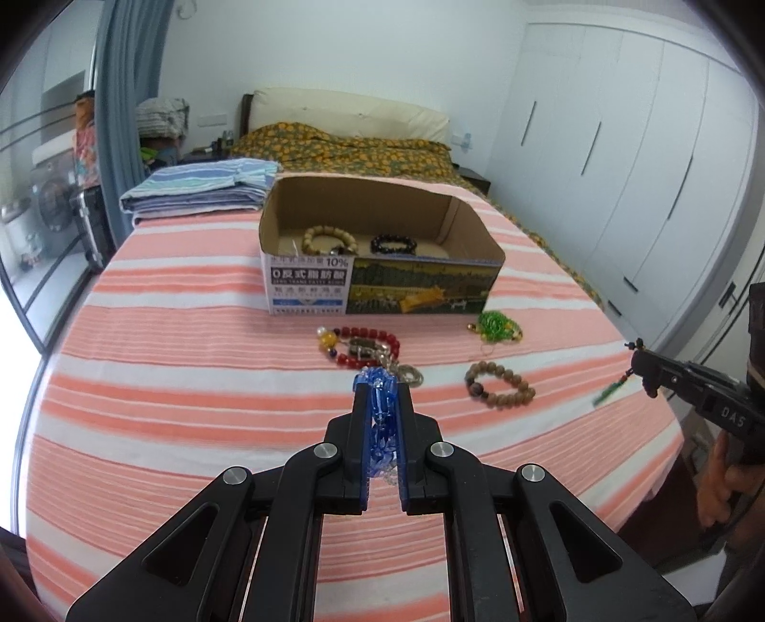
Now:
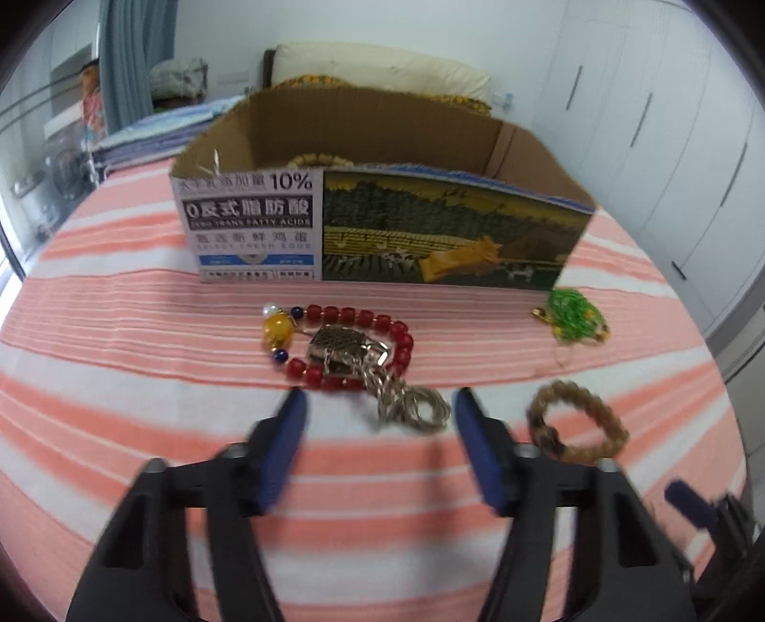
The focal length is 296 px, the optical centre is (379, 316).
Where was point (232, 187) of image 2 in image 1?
[304, 263]
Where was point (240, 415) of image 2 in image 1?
[314, 384]
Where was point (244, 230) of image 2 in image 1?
[305, 286]
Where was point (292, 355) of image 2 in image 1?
[339, 352]
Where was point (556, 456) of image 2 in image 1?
[484, 398]
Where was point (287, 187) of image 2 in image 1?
[334, 265]
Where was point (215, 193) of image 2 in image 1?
[293, 265]
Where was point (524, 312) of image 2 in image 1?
[462, 326]
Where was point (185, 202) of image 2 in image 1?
[273, 268]
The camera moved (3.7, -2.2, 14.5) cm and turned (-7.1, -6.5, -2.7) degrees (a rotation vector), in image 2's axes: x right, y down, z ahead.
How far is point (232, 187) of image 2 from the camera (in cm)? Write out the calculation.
In image 1: (304, 263)
Lens distortion: too large to triangulate
Estimated depth ≈ 12.7 cm
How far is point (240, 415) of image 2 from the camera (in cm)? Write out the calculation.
In image 1: (314, 384)
Lens distortion: too large to triangulate
Estimated depth ≈ 12.6 cm
